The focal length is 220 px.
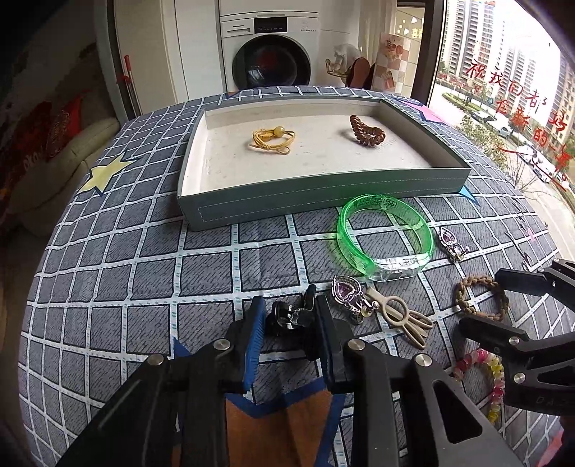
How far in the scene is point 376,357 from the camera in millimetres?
69

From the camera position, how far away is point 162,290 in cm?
13.4

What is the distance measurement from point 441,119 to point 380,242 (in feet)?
1.61

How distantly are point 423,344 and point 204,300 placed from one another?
141 millimetres

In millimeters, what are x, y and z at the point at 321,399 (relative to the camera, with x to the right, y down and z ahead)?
(17, 81, 97)

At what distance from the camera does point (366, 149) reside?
0.764 ft

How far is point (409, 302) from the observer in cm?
12.8

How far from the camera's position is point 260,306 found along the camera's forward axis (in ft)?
0.36

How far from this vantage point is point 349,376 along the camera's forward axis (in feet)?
0.21

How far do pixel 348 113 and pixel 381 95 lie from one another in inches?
9.35

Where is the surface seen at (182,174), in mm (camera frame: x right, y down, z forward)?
(-86, -57, 156)

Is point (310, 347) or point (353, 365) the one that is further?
point (310, 347)

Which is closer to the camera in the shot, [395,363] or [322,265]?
[395,363]

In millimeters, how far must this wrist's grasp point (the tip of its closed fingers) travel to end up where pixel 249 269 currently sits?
35

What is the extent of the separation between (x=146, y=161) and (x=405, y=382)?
1.125 feet

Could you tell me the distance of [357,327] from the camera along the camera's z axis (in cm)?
12.1

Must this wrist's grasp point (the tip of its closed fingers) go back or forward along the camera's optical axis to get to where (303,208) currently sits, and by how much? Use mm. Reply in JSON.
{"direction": "forward", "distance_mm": 42}

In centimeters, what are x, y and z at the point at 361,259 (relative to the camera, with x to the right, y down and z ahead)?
(4.5, 0.8, 13.5)

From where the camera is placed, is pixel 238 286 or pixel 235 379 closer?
pixel 235 379

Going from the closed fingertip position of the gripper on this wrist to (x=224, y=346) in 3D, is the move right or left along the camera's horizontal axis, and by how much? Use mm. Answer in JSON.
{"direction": "left", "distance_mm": 25}

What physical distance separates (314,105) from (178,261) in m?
0.29

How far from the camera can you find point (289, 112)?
28.8 centimetres

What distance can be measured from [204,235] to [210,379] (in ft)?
0.40

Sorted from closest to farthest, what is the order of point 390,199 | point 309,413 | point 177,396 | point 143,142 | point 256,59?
point 177,396, point 309,413, point 390,199, point 143,142, point 256,59

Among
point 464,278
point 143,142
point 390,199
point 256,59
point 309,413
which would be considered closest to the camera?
point 309,413

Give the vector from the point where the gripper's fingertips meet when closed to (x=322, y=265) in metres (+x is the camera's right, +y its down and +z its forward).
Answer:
(0.021, -0.022, 0.015)

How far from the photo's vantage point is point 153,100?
0.78 metres
